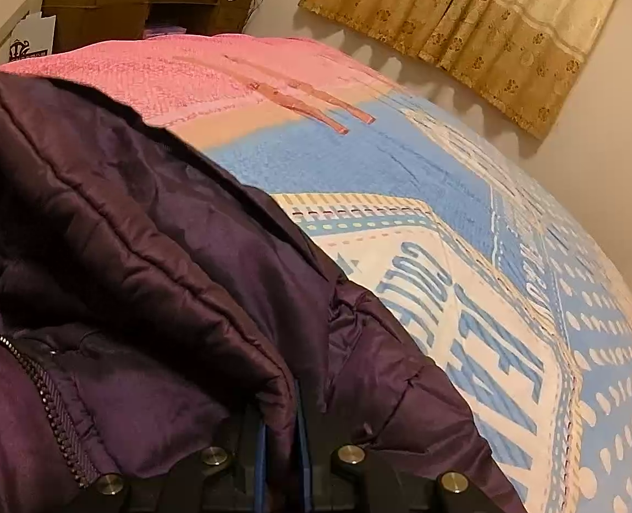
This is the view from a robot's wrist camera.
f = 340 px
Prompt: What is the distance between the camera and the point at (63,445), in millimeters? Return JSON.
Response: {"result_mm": 73}

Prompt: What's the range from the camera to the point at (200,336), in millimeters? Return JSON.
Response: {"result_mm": 99}

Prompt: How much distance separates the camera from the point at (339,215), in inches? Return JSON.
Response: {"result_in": 9.8}

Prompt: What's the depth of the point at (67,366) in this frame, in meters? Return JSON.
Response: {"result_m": 0.091}

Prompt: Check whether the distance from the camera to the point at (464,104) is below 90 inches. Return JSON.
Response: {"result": true}

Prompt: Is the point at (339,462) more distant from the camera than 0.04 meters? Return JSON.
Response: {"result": true}

